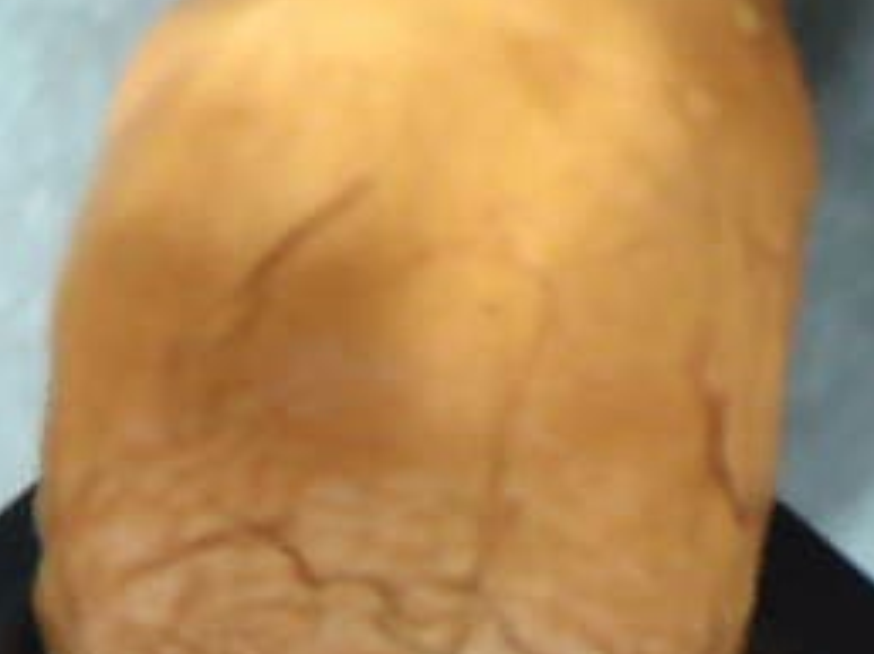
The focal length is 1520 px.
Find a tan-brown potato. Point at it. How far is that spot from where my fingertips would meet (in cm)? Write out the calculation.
Where the fingertips would meet: at (381, 497), depth ≈ 12.3 cm
Tan-brown potato: at (428, 289), depth ≈ 8.6 cm
Ahead = object depth − fingertip depth = 8.6 − 12.3 = -3.7 cm
Right of the fingertips ≈ 0.2 cm
Down from the fingertips ≈ -2.1 cm
Total distance = √(ahead² + right² + down²) = √((-3.7)² + 0.2² + (-2.1)²) = 4.3 cm
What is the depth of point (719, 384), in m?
0.088
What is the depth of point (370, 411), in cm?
8.7
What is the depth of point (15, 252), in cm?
14.6
